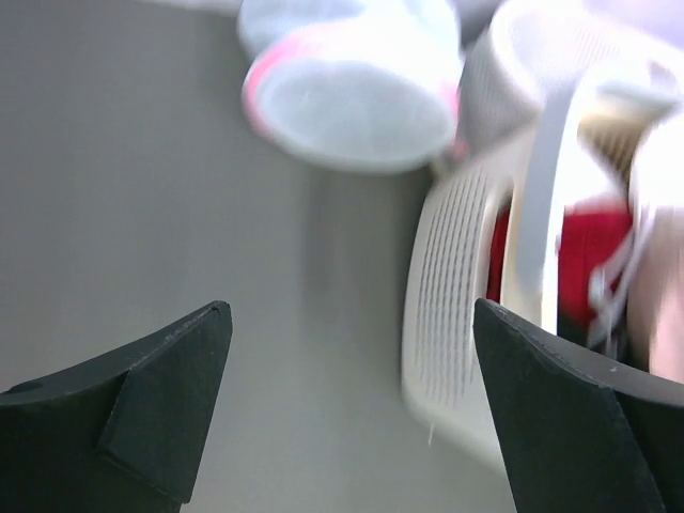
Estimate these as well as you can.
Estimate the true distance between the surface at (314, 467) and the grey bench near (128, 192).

27.4 centimeters

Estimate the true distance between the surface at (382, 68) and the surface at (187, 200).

18.8 centimeters

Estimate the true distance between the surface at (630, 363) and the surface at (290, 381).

24.6 centimeters

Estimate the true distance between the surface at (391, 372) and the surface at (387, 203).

15.9 centimeters

